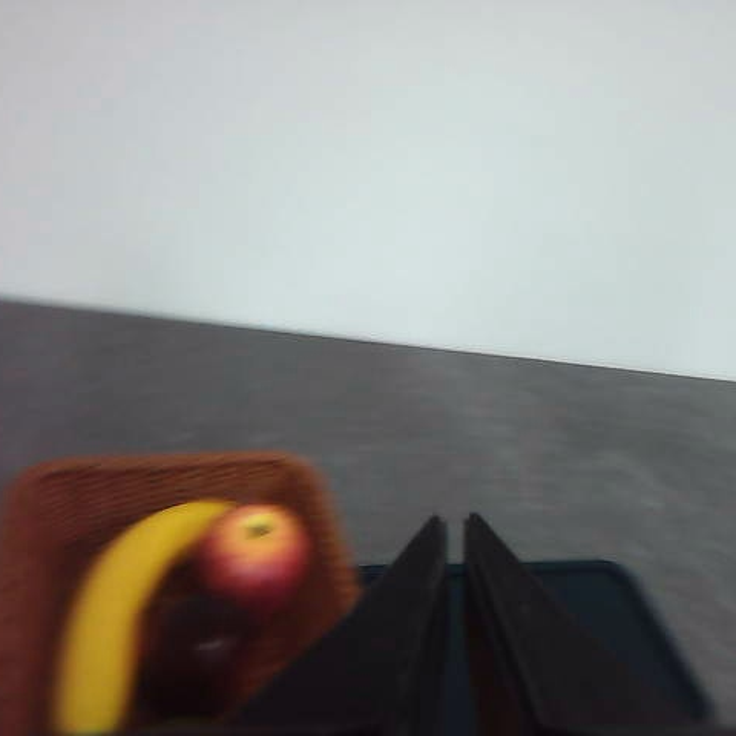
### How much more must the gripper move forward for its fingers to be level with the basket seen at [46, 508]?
Approximately 27.4 cm.

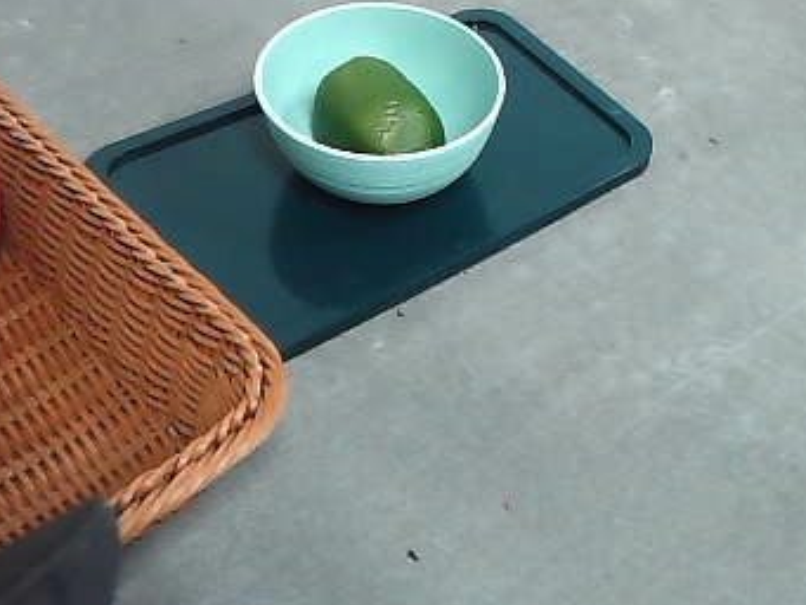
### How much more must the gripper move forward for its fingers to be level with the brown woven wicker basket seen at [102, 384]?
Approximately 29.6 cm.

